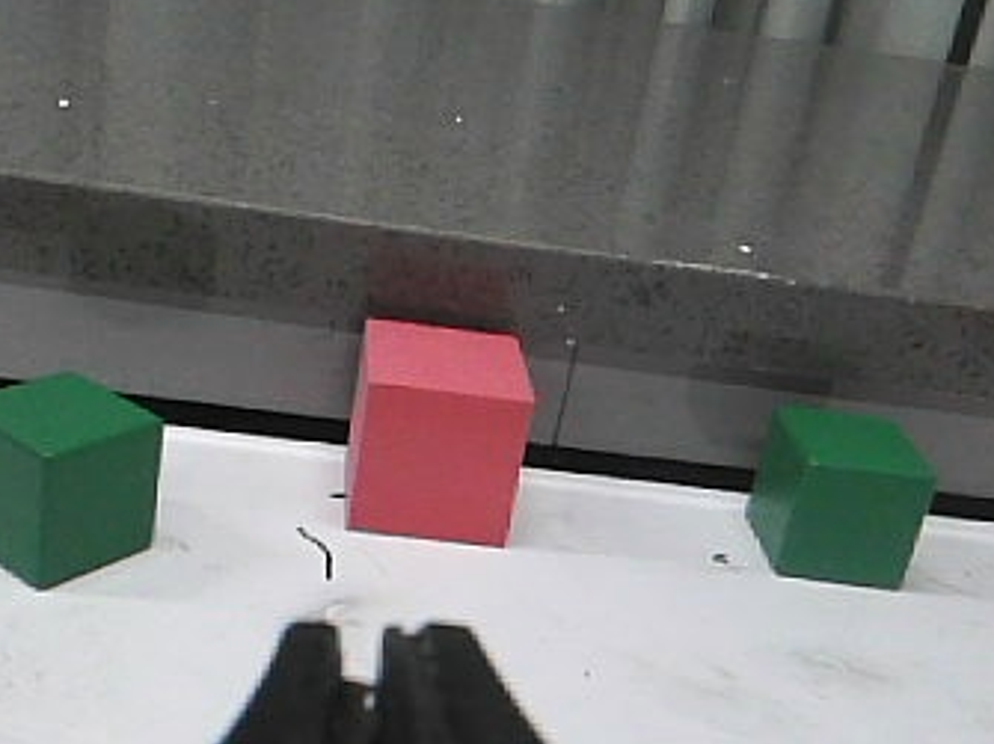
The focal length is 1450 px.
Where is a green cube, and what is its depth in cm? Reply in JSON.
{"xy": [57, 460], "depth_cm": 44.5}
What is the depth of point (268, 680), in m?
0.110
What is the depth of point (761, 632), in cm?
50.2
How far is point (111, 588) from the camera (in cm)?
46.8
